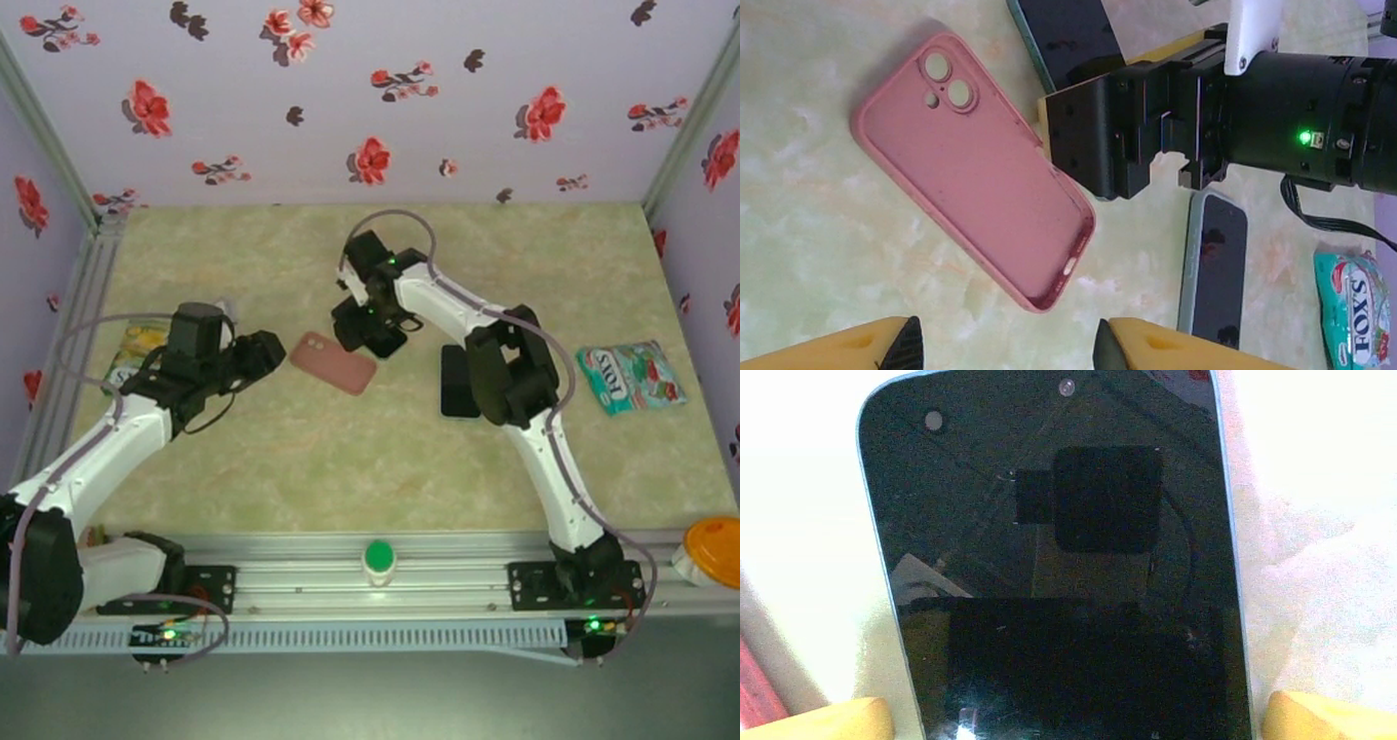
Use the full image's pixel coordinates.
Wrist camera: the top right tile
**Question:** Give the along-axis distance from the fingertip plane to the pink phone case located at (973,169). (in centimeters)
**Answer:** 15.1 cm

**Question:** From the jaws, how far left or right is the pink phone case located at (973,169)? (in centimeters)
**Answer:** left: 2.0 cm

